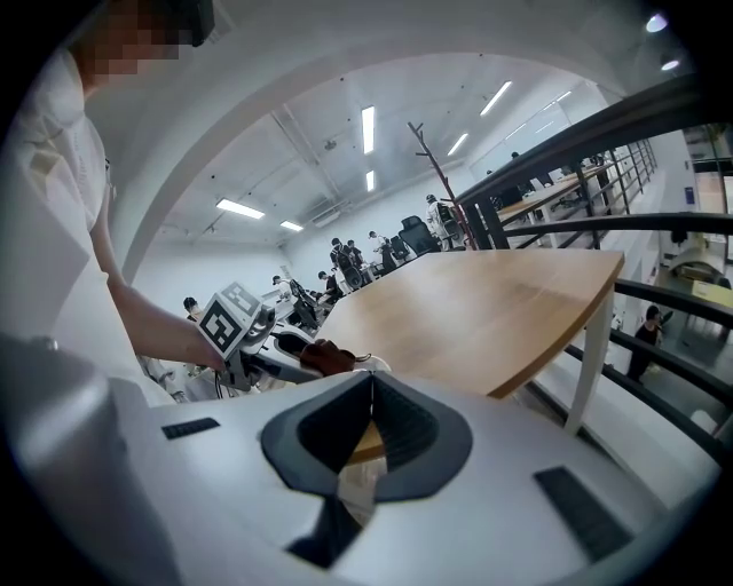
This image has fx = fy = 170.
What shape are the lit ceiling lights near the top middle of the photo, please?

They are long, narrow rectangles.

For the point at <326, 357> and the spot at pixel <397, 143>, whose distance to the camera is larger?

The spot at pixel <397, 143>

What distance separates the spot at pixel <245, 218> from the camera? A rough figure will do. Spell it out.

Three hundred thirty-seven centimetres

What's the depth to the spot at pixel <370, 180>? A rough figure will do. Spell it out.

Four hundred three centimetres

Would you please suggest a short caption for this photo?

Gripper's view of a busy workspace

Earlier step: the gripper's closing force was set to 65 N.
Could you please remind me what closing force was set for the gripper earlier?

65 N

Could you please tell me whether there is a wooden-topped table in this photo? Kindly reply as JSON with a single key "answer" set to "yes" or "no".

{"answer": "yes"}

